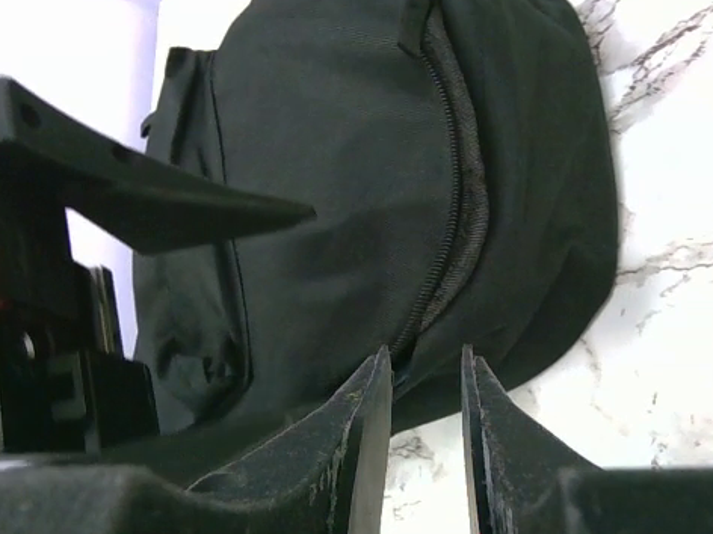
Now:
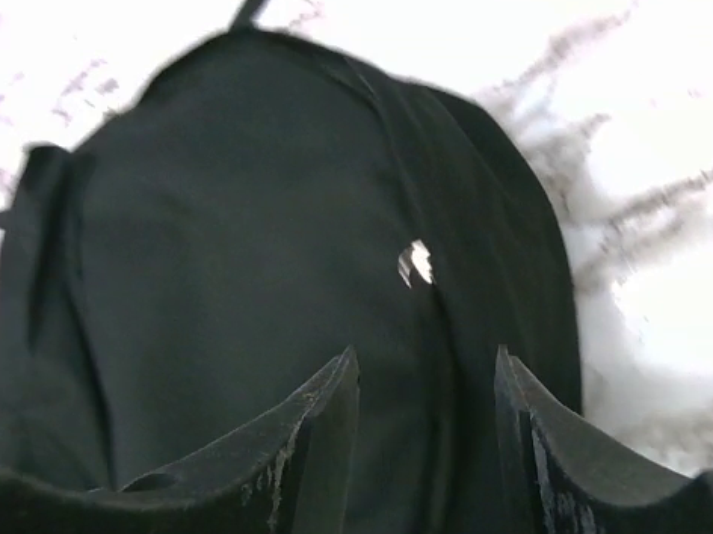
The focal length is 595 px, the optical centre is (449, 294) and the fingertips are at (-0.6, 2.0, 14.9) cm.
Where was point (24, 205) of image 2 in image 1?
[168, 92]
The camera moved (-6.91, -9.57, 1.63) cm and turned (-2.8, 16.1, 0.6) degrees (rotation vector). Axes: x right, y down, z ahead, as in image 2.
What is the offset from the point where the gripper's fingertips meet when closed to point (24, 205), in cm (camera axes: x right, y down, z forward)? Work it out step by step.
Same point in image 1: (168, 92)
Lens distortion: small
Corrected for the turn = (168, 92) rotated by (2.8, -16.1, -0.6) degrees = (-88, 17)
Shift in y = 17 − 205 = -188 px
Pixels from centre = 17 − 294 = -277 px
Depth = (focal length × move down − pixels from centre × move ahead) ÷ shift = (595 × (-9.57) − (-277) × 1.63) ÷ (-188) = (-5694.15 − (-451.51)) ÷ (-188) = -5242.64 ÷ (-188) = 27.9 cm
Right of the camera ≈ -20.2 cm
Down from the camera ≈ -4.2 cm
From the fingertips = (right, down, depth) − fingertips = (-20.2, -4.2, 27.9) − (-0.6, 2.0, 14.9) = (-19.6, -6.2, 13.0) cm
If I closed now, would that point be between the fingertips? no
